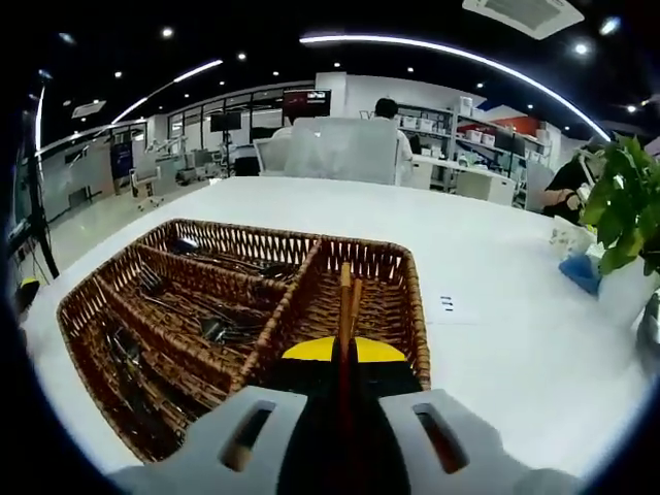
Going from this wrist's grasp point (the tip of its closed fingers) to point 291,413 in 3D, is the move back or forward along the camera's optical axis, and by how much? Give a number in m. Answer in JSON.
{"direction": "back", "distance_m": 0.078}

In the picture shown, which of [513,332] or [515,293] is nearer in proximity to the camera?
[513,332]

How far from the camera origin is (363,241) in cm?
23.3

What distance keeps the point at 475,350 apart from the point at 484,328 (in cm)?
3.7

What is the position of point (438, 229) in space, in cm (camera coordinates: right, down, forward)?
(21.3, -2.5, 44.2)

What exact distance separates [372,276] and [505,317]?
0.181m

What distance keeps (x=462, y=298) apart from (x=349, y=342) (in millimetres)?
197

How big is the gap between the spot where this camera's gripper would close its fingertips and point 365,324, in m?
0.063

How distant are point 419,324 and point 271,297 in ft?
0.404

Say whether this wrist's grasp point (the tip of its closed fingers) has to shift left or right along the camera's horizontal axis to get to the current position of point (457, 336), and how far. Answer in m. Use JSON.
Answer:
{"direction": "right", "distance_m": 0.106}

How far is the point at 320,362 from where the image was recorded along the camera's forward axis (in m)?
0.085

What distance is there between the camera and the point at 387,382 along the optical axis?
0.069m

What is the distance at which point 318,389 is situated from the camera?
0.064 metres

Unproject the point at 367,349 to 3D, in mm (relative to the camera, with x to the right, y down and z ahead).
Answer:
(13, 54, 98)

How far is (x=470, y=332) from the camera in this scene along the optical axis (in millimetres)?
185

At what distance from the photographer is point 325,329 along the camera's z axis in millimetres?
177

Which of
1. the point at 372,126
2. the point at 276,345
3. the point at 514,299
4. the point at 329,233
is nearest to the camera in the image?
the point at 276,345

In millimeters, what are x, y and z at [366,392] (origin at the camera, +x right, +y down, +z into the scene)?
(9, 54, 63)

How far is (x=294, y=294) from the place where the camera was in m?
0.162

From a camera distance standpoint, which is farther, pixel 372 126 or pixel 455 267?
pixel 372 126

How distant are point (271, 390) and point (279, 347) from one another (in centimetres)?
8.3

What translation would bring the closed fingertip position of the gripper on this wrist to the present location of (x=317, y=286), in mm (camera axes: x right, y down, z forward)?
(-37, -8, 95)

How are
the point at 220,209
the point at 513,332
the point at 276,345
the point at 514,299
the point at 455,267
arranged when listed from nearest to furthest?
1. the point at 276,345
2. the point at 513,332
3. the point at 514,299
4. the point at 455,267
5. the point at 220,209

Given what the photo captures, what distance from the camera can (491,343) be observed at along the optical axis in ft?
0.549

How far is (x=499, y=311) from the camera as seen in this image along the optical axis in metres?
0.209

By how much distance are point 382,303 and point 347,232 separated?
0.212 metres
